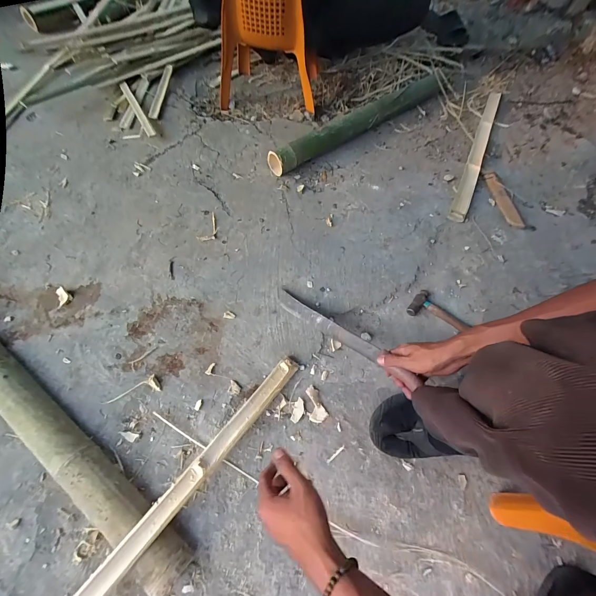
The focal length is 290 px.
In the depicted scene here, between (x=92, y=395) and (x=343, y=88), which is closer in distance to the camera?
(x=92, y=395)

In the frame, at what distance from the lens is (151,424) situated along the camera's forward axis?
59.4 centimetres

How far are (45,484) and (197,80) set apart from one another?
56.98 inches

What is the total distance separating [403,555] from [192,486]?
0.384m

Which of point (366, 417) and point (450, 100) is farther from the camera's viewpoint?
point (450, 100)

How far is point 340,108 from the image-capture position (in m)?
1.127

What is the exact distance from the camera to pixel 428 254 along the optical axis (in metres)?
0.846

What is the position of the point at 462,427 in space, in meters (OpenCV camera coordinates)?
(0.173, 0.136, 0.310)

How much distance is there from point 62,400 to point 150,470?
23.9 centimetres

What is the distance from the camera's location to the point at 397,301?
75.7 centimetres

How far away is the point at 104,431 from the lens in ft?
1.906

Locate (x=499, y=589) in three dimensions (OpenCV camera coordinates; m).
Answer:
(0.340, 0.492, 0.497)

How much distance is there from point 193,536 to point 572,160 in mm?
1616

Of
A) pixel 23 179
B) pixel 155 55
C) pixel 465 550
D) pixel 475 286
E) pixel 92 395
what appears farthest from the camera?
pixel 155 55

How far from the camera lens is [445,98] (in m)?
1.225

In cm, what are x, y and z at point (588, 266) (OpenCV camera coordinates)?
(82.8, -8.9, 84.0)

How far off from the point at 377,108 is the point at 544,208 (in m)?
0.664

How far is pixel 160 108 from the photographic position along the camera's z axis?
1083 mm

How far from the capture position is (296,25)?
0.927 meters

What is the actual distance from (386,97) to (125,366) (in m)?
1.261

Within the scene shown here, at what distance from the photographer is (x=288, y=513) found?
34.9 centimetres

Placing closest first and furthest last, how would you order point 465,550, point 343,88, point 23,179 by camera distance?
point 465,550 → point 23,179 → point 343,88

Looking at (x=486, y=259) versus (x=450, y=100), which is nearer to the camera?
(x=486, y=259)
